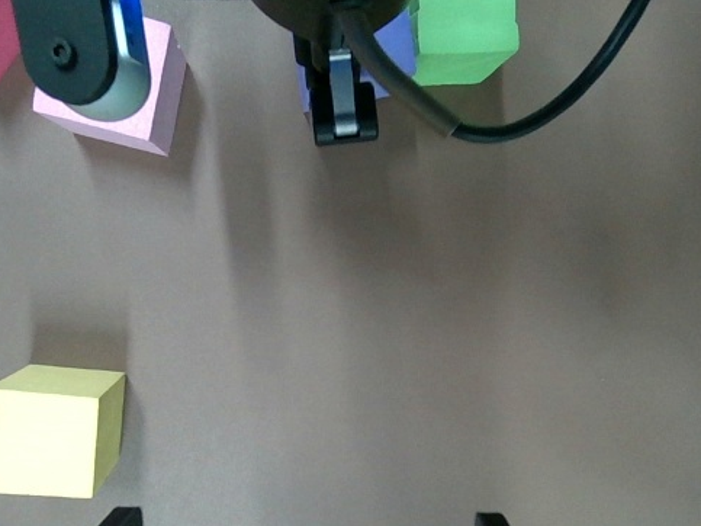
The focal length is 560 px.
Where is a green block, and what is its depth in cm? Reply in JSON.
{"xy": [466, 26], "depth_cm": 31.4}
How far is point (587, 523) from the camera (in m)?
0.446
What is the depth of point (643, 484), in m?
0.448
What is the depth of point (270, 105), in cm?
36.1
